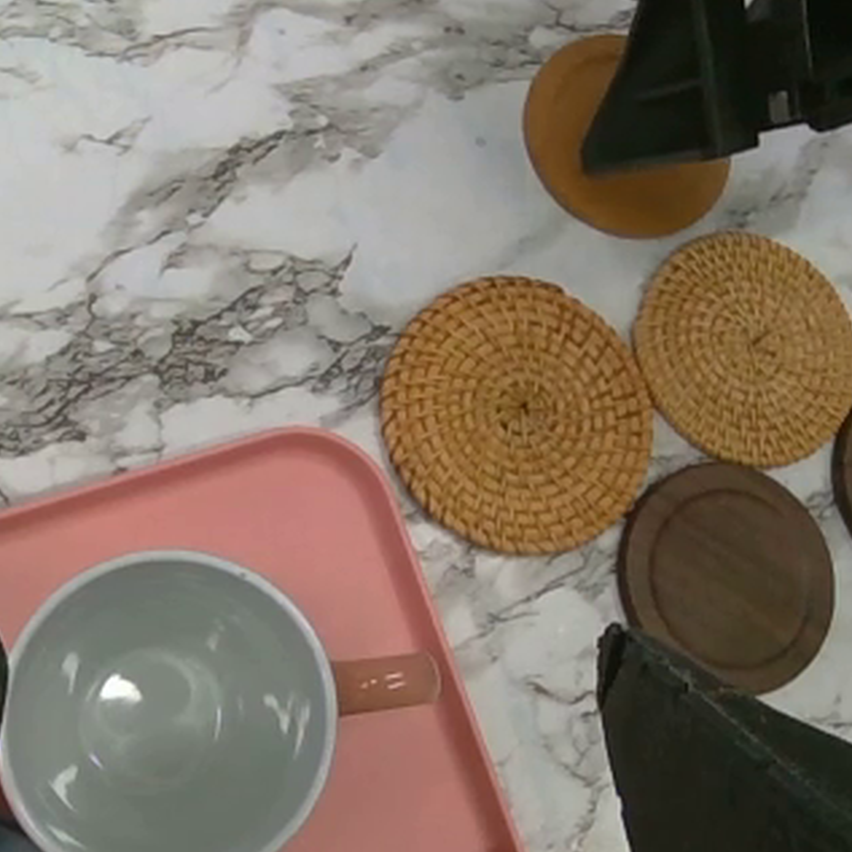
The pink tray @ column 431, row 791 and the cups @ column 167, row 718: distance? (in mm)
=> They're about 102 mm apart.
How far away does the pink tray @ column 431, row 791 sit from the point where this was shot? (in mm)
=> Close to 361 mm.
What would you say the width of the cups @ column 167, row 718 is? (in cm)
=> I'd estimate 8.0 cm.
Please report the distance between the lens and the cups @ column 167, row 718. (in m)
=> The depth is 0.311 m.
